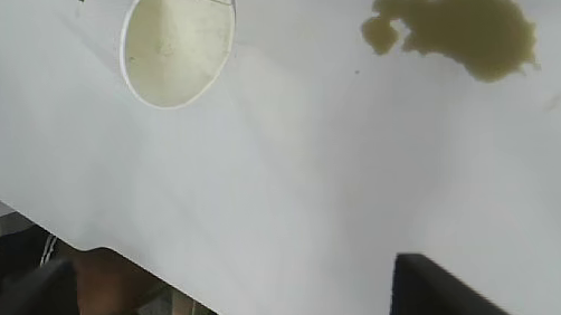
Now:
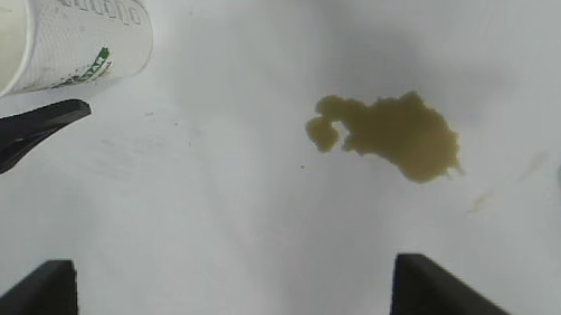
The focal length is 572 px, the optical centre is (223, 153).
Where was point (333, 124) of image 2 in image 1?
[392, 23]
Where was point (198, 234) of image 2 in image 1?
[247, 148]
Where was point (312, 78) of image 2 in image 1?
out of view
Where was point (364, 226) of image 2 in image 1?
[425, 132]
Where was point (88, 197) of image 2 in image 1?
[135, 115]
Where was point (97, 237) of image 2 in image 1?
[146, 155]
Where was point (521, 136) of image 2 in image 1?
out of view
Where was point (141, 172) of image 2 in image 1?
[186, 88]
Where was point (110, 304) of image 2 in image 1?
[161, 221]
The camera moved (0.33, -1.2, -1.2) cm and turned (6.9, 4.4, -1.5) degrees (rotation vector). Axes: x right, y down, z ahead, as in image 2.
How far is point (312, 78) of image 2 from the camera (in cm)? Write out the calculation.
Same point in image 1: out of view, so can't triangulate
Estimated depth ≈ 31.6 cm
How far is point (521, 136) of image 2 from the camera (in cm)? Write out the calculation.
Same point in image 1: out of view, so can't triangulate
Estimated depth ≈ 25.8 cm
